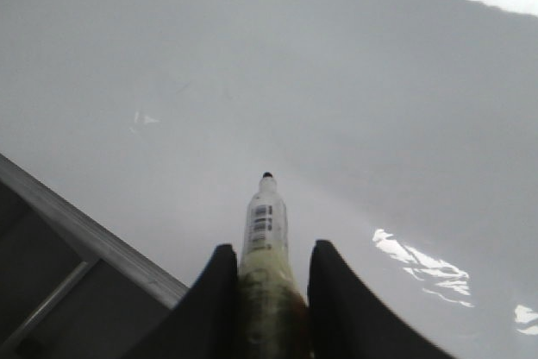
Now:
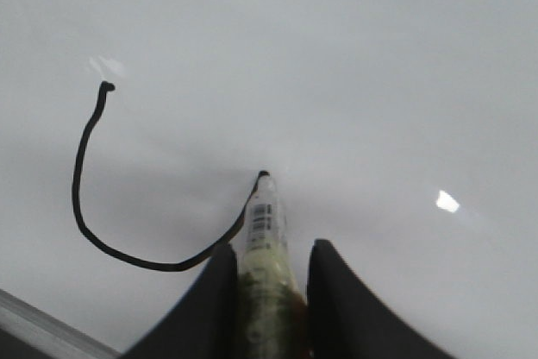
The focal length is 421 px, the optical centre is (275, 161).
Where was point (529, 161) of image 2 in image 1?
out of view
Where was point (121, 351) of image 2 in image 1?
hidden
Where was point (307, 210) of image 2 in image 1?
[413, 225]
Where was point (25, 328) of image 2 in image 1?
hidden
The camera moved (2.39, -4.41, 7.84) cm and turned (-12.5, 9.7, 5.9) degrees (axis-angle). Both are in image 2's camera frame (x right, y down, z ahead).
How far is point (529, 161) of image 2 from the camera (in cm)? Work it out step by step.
Match in image 1: out of view, so can't triangulate
Depth by eye ≈ 15.7 cm
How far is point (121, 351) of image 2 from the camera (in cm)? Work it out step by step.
Match in image 1: hidden, so can't triangulate
Depth by eye ≈ 21.0 cm
